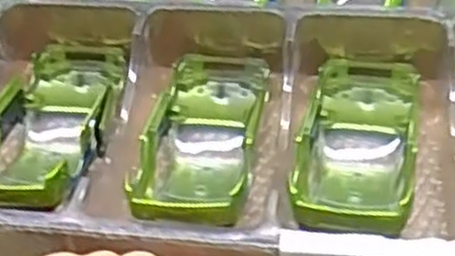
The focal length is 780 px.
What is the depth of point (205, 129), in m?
0.36
